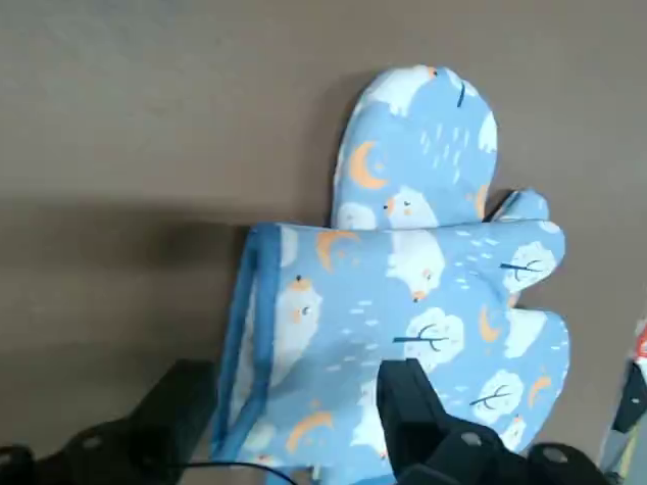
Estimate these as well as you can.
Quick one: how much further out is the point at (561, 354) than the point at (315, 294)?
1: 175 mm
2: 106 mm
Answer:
2
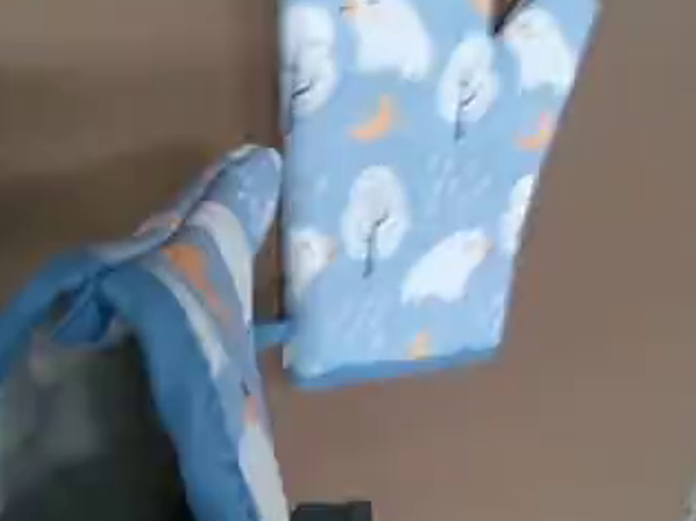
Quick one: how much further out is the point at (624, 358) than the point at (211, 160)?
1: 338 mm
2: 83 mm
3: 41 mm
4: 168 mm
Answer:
4
